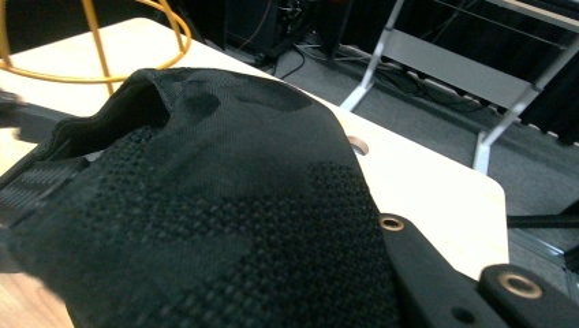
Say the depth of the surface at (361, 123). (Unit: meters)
0.541 m

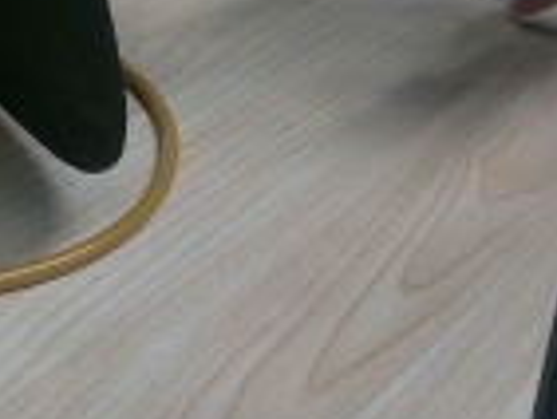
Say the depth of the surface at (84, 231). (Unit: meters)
0.223 m

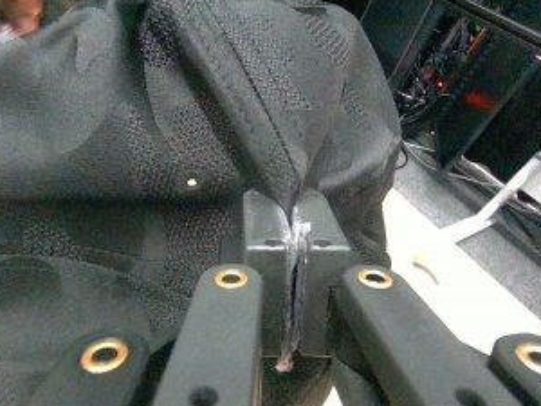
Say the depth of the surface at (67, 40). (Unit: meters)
0.121 m

